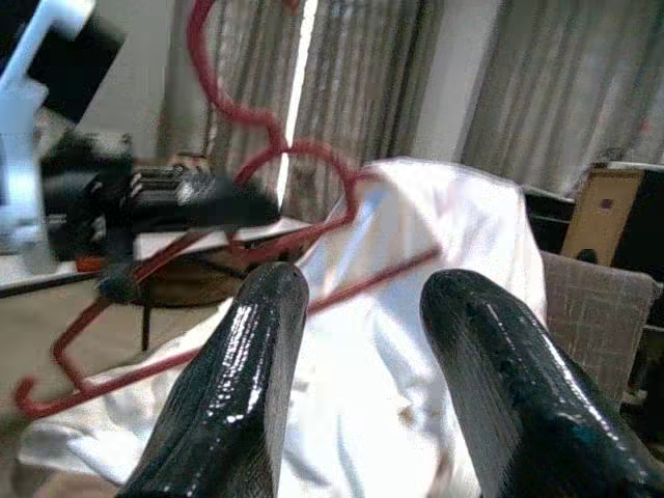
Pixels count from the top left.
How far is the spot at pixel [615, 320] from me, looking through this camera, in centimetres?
54.8 cm

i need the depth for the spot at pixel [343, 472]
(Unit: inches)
9.9 in

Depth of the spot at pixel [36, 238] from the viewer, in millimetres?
158 mm

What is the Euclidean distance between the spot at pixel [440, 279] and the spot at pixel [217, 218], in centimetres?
13.8 cm

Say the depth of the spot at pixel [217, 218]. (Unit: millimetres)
204 mm

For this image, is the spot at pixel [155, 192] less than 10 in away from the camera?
Yep

